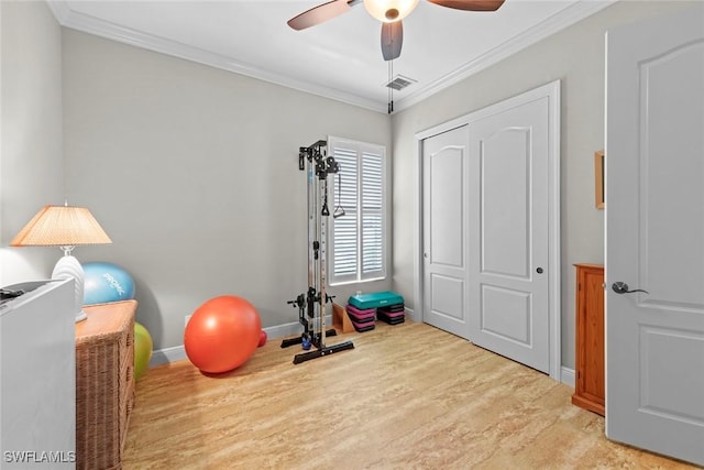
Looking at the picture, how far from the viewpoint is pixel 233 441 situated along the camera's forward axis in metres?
1.72

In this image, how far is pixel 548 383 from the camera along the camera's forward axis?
2.34 meters

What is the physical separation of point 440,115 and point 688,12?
2062 millimetres

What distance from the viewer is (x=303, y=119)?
11.2ft

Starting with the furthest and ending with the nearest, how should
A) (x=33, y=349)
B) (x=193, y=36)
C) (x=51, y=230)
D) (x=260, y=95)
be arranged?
1. (x=260, y=95)
2. (x=193, y=36)
3. (x=51, y=230)
4. (x=33, y=349)

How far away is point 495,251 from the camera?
2875mm

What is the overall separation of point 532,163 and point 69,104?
376 cm

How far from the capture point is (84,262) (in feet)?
7.76

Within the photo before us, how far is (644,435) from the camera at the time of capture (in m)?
1.63

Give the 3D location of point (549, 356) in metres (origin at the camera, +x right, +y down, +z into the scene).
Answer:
(1.62, 0.99, 2.46)

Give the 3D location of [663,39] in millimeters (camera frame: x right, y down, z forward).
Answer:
(1613, -1013, 1550)

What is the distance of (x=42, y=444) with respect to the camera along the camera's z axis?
2.96ft

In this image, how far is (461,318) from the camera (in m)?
3.31

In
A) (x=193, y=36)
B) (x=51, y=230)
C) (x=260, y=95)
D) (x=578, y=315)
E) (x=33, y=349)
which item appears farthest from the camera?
(x=260, y=95)

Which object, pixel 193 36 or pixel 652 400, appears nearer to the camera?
pixel 652 400

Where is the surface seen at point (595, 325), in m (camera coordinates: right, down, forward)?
(1.63, 0.60, 2.01)

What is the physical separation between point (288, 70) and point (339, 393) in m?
3.09

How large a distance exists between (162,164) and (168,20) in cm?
114

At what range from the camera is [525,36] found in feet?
8.34

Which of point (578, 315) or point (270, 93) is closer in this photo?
point (578, 315)

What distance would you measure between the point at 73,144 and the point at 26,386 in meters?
2.30

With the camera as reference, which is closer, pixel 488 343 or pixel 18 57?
pixel 18 57

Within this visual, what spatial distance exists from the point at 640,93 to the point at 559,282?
1.39 metres
